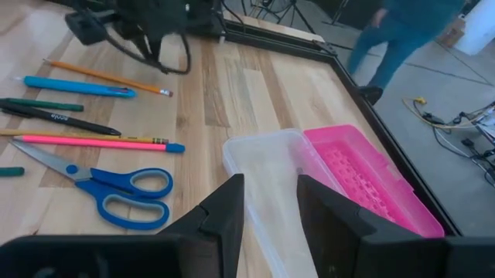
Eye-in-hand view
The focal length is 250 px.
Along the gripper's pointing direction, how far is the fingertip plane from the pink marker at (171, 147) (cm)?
21.0 cm along the approach axis.
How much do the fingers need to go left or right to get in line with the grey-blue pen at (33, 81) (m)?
From here, 0.294 m to the left.
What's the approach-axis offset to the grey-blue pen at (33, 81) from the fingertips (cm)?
Approximately 23.9 cm.
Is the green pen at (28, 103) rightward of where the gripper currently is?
No
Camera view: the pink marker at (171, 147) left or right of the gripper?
Left, I think.
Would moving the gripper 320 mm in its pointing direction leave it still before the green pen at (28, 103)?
No
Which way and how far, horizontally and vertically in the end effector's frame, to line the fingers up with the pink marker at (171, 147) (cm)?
Go 11.2 cm to the left and 7.0 cm down.
